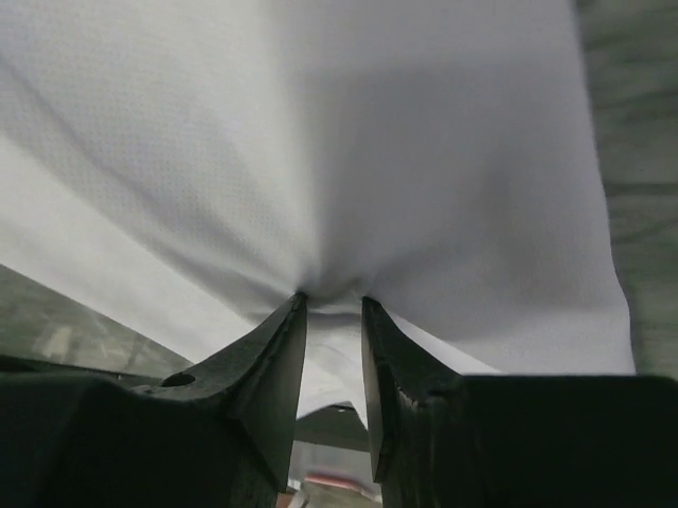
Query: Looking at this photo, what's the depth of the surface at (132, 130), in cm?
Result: 10.4 centimeters
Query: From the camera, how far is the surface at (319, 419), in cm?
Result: 30.9 centimeters
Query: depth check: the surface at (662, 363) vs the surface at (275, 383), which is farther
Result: The surface at (662, 363)
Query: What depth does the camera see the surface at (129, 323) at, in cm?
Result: 20.0 centimeters
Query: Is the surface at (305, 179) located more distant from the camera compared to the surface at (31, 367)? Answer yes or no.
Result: No
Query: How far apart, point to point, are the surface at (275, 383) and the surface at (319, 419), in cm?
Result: 23.6 centimeters
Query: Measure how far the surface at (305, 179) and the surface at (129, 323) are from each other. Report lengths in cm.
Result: 14.5 centimeters
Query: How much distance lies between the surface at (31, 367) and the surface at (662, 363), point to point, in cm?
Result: 46.2 centimeters
